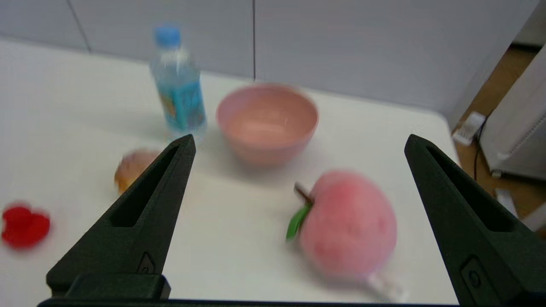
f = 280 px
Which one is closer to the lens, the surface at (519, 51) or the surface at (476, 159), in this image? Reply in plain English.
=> The surface at (476, 159) is closer.
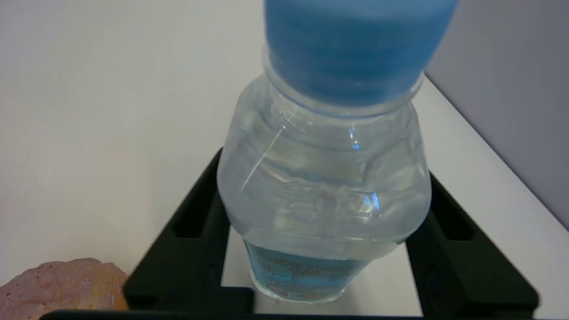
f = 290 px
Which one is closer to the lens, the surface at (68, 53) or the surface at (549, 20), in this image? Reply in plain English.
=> The surface at (549, 20) is closer.
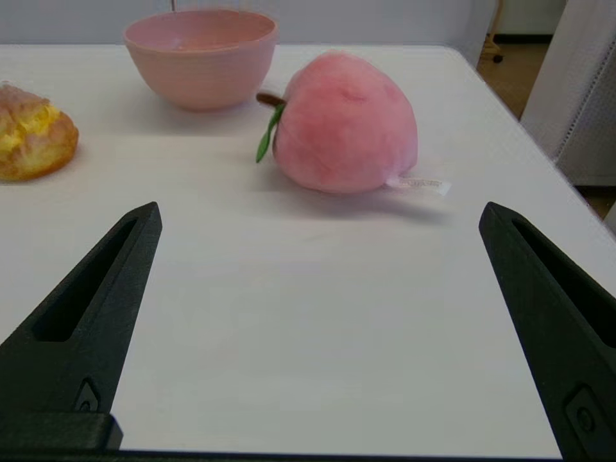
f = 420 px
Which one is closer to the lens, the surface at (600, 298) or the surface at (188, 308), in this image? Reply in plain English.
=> The surface at (600, 298) is closer.
